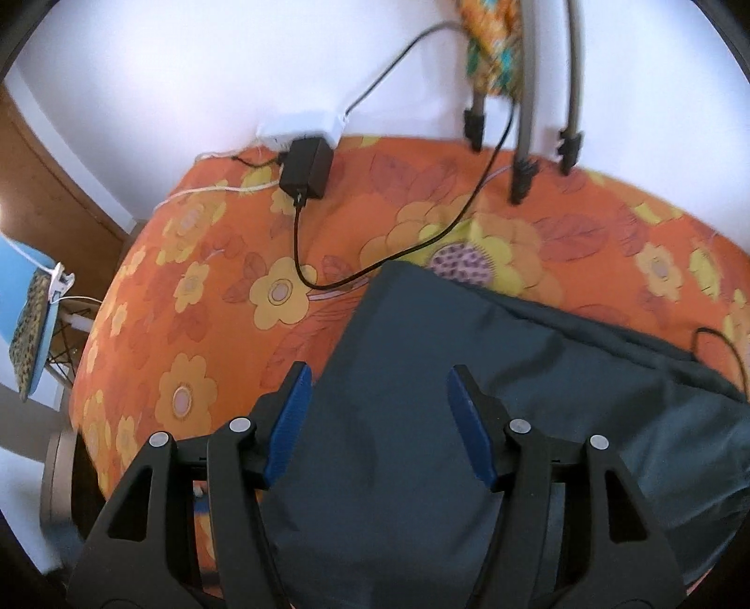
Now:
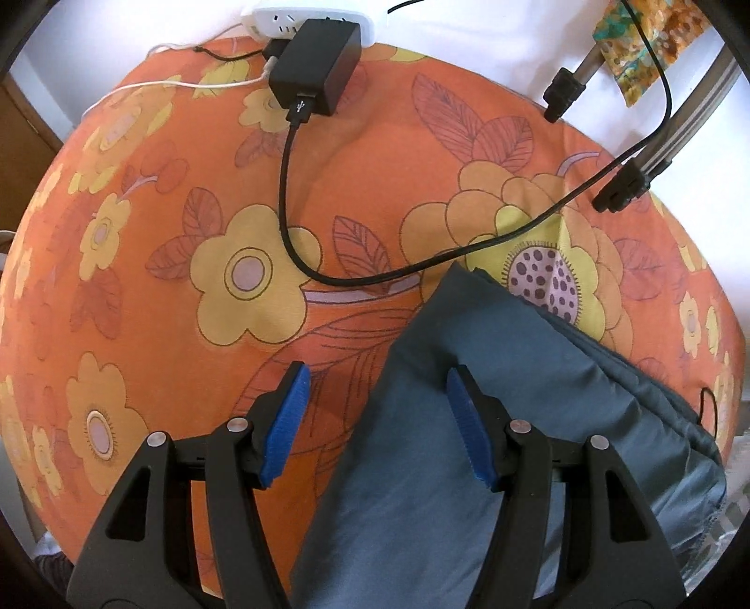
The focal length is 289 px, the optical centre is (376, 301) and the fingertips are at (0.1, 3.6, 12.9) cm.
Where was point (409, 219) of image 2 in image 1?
[365, 248]
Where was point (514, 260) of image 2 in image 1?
[432, 257]
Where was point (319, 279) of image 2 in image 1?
[315, 288]
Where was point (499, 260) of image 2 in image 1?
[421, 258]
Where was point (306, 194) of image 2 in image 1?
[309, 247]
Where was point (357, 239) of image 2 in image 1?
[335, 265]
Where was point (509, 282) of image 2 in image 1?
[430, 270]
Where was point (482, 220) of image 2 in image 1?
[409, 238]
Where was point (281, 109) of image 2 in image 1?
[292, 199]
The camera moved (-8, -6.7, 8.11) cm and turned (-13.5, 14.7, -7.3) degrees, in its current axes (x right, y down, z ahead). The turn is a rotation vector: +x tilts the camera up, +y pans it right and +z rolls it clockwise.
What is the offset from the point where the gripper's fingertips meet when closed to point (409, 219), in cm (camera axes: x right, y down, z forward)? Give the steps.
Match in image 1: (365, 248)
Lens distortion: small
Corrected for the turn = (365, 248) rotated by (13.5, -14.7, 7.3) degrees = (297, 162)
Disparity in x = 297 − 409 = -112 px
Pixels from centre = 297 − 376 = -79 px
Depth = (focal length × move right − pixels from centre × move ahead) / disparity = (289 × (-8) − (-79) × 8.11) / (-112) = (-2312 − (-640.69)) / (-112) = -1671.31 / (-112) = 14.9 cm
Right of the camera ≈ 1.8 cm
Down from the camera ≈ -4.4 cm
Offset = (right, down, depth) − fingertips = (1.8, -4.4, 14.9) − (0.1, 3.6, 12.9) = (1.7, -8.0, 2.0) cm
If I closed now, would that point be between the fingertips? no
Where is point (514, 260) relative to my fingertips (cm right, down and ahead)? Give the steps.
Match in image 1: (432, 257)
Lens distortion: small
Corrected for the turn = (432, 257) rotated by (13.5, -14.7, 7.3) degrees = (368, 188)
Disparity in x = 368 − 514 = -146 px
Pixels from centre = 368 − 376 = -8 px
Depth = (focal length × move right − pixels from centre × move ahead) / disparity = (289 × (-8) − (-8) × 8.11) / (-146) = (-2312 − (-64.88)) / (-146) = -2247.12 / (-146) = 15.4 cm
Right of the camera ≈ 8.1 cm
Down from the camera ≈ -2.4 cm
Offset = (right, down, depth) − fingertips = (8.1, -2.4, 15.4) − (0.1, 3.6, 12.9) = (8.0, -6.0, 2.5) cm
If I closed now, would that point be between the fingertips? no
